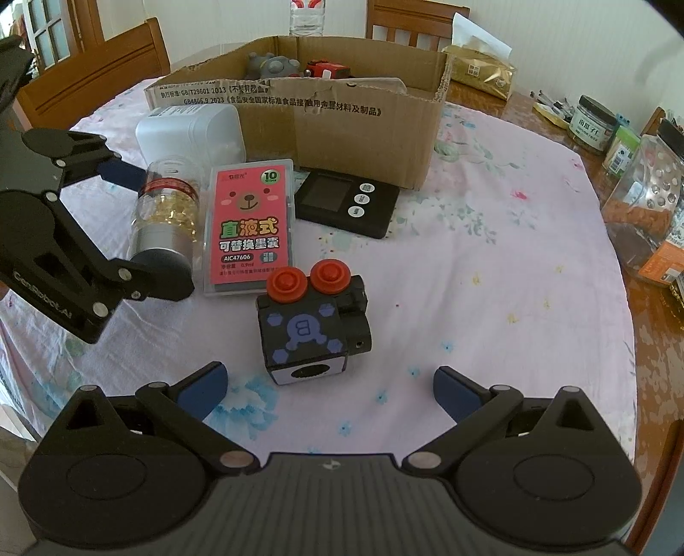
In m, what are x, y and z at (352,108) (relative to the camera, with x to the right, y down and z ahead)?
(0.014, -0.121, 0.183)

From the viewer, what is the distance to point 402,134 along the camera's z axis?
0.187m

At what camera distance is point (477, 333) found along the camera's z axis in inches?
6.49

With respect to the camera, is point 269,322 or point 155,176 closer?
point 269,322

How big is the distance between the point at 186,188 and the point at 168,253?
51mm

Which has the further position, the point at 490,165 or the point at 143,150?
the point at 490,165

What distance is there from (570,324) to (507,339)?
5.9cm

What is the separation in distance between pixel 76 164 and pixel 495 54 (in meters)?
0.564

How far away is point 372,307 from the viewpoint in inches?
6.83

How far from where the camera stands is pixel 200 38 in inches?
43.75

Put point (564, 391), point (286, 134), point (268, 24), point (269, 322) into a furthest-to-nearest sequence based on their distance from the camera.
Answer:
point (268, 24) → point (286, 134) → point (269, 322) → point (564, 391)

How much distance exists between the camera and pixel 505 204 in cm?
23.0

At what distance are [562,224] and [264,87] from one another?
26.7 cm

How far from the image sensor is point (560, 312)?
6.80 inches

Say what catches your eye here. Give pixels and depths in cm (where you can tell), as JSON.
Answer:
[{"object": "black timer", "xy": [346, 201], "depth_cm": 21.1}, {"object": "white tub", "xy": [188, 133], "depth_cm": 18.8}, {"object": "black toy cube", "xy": [314, 329], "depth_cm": 13.5}, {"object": "clear canister", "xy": [641, 193]}, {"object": "pink bear card box", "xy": [252, 223], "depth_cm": 17.9}, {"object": "floral pink cloth", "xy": [492, 278], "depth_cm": 18.7}]

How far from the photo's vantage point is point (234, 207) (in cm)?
18.1

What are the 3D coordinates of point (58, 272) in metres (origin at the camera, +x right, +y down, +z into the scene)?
(-0.115, -0.009, 0.097)

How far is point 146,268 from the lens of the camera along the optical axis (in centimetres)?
14.0
